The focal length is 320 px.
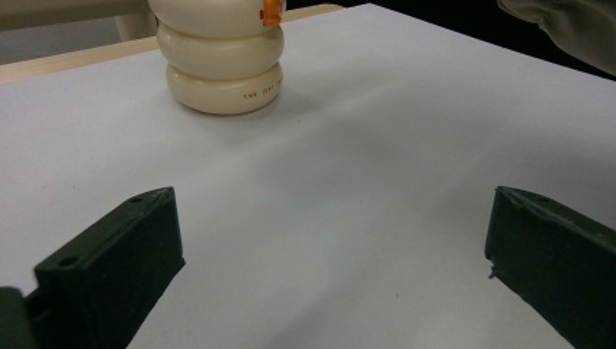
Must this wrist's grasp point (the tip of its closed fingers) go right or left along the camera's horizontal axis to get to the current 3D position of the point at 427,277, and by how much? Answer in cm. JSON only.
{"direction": "right", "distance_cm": 5.9}

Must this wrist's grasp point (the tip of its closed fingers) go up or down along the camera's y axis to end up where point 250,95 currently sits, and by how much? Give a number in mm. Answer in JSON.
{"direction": "up", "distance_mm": 75}

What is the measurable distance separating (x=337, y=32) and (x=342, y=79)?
0.140m

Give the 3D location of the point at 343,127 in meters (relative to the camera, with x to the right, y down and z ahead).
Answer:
(0.032, -0.042, 0.280)

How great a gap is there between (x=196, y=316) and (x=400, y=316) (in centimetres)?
10.2

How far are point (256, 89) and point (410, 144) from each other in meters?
0.139

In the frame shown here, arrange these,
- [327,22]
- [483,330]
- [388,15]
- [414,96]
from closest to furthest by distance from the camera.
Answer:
[483,330] < [414,96] < [327,22] < [388,15]

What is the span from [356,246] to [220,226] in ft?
0.275

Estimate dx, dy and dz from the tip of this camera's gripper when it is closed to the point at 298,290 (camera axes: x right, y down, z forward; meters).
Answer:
(-0.015, 0.054, 0.053)

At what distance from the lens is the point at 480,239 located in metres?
0.201

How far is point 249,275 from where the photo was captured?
0.171m

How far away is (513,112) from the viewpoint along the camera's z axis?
0.325m

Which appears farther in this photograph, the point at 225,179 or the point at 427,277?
the point at 225,179

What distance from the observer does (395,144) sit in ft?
0.880

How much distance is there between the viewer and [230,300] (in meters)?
0.160

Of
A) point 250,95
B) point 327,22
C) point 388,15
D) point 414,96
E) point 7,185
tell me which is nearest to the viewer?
point 7,185

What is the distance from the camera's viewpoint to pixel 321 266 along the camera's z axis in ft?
0.584

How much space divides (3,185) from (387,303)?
0.809ft

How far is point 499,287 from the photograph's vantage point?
0.581ft

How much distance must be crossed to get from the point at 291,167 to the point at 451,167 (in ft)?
0.419

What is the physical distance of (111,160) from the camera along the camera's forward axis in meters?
0.226

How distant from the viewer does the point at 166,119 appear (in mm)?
267

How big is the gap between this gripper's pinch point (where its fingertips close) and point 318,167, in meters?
0.126

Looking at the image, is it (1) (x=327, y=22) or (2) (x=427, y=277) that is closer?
(2) (x=427, y=277)

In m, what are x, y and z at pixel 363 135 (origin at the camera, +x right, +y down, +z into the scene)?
(0.048, -0.033, 0.273)

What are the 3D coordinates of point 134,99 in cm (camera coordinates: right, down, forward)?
(-15.8, -6.8, 28.6)

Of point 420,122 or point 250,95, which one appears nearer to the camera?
point 250,95
